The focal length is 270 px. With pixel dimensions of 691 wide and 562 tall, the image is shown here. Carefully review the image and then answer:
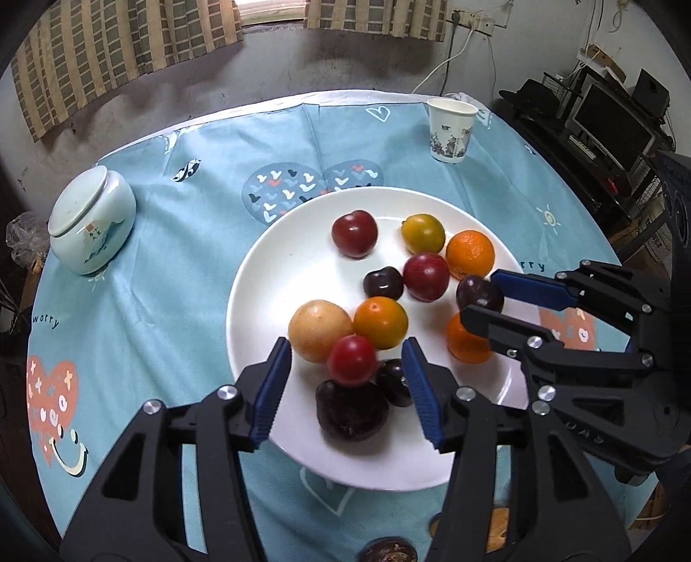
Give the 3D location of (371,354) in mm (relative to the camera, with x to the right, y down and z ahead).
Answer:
(15, 48, 153)

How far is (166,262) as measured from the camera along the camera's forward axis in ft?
0.745

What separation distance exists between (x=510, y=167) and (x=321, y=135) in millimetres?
299

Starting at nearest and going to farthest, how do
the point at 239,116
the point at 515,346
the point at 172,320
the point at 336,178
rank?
1. the point at 515,346
2. the point at 172,320
3. the point at 336,178
4. the point at 239,116

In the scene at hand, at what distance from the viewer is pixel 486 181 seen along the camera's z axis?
31.6 cm

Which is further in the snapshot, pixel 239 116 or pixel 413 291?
pixel 239 116

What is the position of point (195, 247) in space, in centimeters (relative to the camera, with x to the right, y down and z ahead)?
(-15.2, -2.7, 23.8)

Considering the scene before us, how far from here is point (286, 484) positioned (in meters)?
0.142

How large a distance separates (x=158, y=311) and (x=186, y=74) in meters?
0.853

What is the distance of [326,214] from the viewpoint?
238 mm

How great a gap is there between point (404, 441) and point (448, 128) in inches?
13.69

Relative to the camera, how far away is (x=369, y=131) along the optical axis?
0.354 metres

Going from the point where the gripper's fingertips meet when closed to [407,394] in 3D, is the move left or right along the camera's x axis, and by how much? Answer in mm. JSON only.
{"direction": "right", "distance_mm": 41}

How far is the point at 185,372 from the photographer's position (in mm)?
176

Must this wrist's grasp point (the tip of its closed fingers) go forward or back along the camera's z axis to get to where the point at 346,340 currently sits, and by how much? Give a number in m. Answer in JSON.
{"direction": "forward", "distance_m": 0.025}

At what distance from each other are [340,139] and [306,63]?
0.641 meters

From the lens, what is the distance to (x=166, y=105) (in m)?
0.621

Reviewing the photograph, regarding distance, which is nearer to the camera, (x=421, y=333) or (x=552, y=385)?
(x=552, y=385)

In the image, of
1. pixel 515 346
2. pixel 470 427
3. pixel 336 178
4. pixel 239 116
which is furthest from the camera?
pixel 239 116

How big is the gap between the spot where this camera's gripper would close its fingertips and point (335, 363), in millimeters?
30

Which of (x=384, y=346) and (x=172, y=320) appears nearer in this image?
(x=384, y=346)

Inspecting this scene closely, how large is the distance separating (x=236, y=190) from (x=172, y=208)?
82 mm

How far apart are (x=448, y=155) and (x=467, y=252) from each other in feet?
0.636

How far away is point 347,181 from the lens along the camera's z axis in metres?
0.299

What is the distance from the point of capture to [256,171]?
301 mm

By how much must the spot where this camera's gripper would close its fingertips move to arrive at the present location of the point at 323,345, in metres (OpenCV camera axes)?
(-0.014, 0.011, 0.037)

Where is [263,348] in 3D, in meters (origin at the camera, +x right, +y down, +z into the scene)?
(-0.059, 0.054, 0.181)
